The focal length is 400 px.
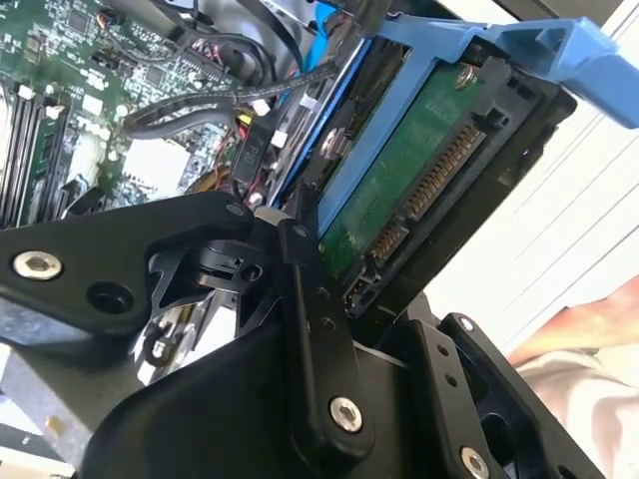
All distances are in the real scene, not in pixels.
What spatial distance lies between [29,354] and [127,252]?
2.3 centimetres

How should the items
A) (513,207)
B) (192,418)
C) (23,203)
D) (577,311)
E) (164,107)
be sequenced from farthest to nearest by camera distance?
1. (577,311)
2. (513,207)
3. (23,203)
4. (164,107)
5. (192,418)

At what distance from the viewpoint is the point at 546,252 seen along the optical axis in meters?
0.395

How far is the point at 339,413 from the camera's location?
2.56 inches

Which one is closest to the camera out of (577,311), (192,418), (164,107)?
(192,418)

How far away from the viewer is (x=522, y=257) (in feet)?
1.306

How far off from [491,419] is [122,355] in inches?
3.48

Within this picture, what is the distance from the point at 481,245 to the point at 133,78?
343 millimetres

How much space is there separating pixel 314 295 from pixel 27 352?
5.3 centimetres

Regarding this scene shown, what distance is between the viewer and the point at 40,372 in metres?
0.061

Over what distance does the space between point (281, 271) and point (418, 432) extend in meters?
0.046

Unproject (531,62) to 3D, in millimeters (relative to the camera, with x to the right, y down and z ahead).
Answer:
(45, -37, 83)

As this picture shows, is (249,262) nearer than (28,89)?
Yes

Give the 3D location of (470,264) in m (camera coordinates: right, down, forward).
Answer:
(0.156, 0.028, 0.404)

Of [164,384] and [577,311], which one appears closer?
[164,384]

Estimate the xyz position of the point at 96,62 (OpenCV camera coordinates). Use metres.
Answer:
(-0.163, -0.129, 0.288)

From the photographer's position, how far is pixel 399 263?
0.345ft

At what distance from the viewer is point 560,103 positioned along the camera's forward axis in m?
0.079

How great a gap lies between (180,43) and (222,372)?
0.946 ft

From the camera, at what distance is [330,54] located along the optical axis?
201 mm

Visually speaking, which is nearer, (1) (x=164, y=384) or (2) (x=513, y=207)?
(1) (x=164, y=384)

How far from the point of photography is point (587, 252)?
1.299 feet

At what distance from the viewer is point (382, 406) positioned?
8.1 cm
